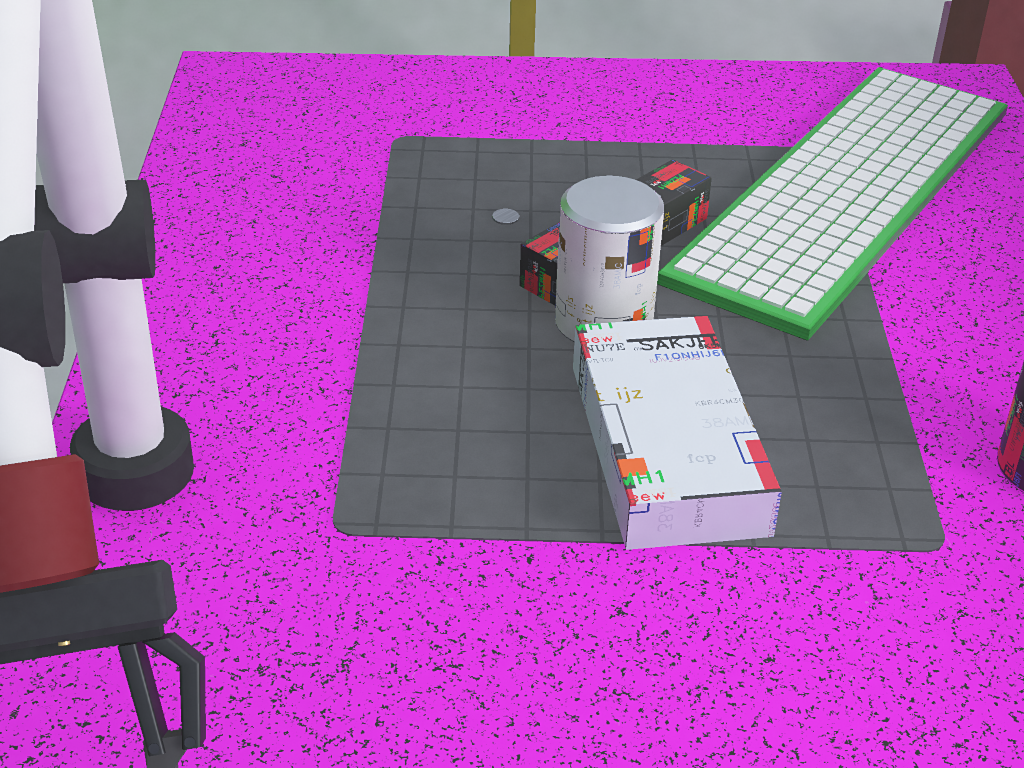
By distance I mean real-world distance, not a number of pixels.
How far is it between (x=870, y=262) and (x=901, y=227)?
64mm

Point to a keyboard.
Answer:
(833,203)

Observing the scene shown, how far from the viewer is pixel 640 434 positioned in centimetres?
100.6

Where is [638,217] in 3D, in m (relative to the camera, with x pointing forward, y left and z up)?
(1.084, -0.089, 0.117)

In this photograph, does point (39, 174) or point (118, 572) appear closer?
point (118, 572)

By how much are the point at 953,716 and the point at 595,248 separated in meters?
0.40

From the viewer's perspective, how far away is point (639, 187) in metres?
1.12

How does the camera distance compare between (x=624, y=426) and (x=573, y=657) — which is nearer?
(x=573, y=657)

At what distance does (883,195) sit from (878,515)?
1.256ft

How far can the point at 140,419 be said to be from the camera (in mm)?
974

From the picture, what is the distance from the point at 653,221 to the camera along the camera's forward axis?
1087mm

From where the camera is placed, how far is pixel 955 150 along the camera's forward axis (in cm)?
136.5

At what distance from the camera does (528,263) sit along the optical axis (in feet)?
3.89

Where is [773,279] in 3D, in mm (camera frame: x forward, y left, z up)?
(1193, -202, 81)

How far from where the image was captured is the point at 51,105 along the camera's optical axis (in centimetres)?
81.2

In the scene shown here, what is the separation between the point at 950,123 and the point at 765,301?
350 millimetres

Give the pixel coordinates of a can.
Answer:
[607,252]

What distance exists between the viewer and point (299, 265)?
1.23m

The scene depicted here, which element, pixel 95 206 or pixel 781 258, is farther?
pixel 781 258
